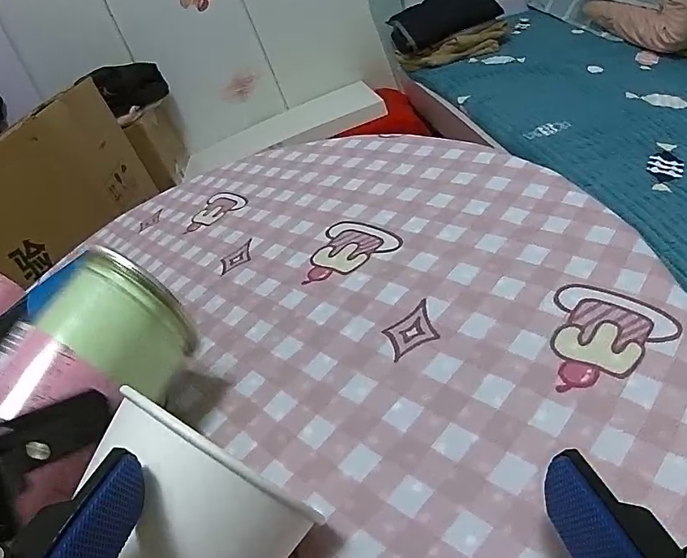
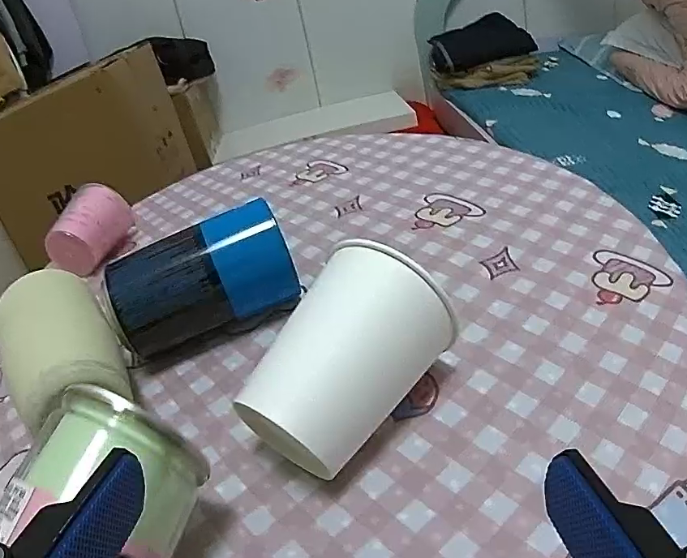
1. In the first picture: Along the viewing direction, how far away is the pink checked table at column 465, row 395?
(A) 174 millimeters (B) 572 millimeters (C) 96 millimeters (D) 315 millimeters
(A)
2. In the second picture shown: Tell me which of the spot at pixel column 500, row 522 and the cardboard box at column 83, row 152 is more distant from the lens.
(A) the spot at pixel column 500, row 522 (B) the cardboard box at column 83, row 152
(B)
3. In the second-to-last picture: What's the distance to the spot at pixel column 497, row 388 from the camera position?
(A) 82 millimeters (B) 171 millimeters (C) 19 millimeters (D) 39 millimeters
(B)
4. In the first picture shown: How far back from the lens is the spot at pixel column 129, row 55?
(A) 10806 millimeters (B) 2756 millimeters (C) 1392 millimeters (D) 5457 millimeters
(C)
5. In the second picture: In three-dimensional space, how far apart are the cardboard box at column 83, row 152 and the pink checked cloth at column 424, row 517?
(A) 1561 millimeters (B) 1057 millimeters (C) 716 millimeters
(B)
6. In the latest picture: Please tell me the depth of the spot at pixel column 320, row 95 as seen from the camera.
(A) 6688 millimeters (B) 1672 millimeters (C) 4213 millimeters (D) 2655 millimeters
(B)
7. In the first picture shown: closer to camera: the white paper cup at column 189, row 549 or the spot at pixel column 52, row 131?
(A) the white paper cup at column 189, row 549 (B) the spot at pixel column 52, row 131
(A)
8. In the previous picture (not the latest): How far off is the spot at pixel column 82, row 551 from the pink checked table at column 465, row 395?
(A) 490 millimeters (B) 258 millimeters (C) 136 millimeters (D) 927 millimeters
(C)
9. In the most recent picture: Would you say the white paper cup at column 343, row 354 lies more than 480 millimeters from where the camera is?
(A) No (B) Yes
(A)
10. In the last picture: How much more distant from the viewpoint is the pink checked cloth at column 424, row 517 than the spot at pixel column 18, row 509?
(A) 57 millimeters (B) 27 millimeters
(A)
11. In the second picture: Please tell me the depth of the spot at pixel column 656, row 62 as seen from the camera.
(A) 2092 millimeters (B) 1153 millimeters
(B)
